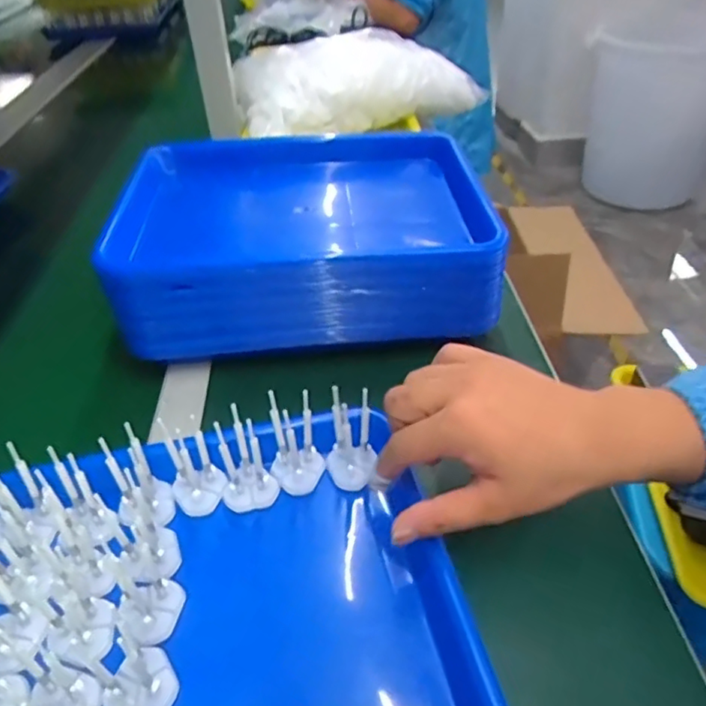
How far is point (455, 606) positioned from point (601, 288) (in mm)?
1087

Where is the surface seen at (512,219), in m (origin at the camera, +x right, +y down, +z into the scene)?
(0.402, -0.336, 1.490)

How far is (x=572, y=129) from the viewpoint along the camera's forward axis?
2.519m

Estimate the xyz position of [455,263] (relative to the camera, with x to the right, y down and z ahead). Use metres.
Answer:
(0.081, -0.071, 0.467)

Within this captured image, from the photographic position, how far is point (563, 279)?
118.5 centimetres

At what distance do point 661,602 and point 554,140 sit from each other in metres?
2.540

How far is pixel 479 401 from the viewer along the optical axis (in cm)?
33.8

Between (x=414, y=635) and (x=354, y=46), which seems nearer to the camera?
(x=414, y=635)

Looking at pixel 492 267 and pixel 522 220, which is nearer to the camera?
pixel 492 267

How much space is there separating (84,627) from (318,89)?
704 mm

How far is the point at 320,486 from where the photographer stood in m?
0.418

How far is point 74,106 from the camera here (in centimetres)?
165.2

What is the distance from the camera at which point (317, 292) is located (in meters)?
0.484

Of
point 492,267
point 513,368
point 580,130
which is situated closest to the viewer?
point 513,368

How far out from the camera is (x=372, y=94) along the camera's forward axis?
31.60 inches

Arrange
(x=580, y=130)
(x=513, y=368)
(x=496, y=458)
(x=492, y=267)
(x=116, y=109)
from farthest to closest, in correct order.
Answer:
(x=580, y=130) → (x=116, y=109) → (x=492, y=267) → (x=513, y=368) → (x=496, y=458)

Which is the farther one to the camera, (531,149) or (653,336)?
(531,149)

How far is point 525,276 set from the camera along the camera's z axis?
3.967ft

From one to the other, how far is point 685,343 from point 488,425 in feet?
5.105

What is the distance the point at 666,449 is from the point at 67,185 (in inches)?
74.03

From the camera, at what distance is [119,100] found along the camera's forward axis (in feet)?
5.400

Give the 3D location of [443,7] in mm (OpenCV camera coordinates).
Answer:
(217, -831, 1417)

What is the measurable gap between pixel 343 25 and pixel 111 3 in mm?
664
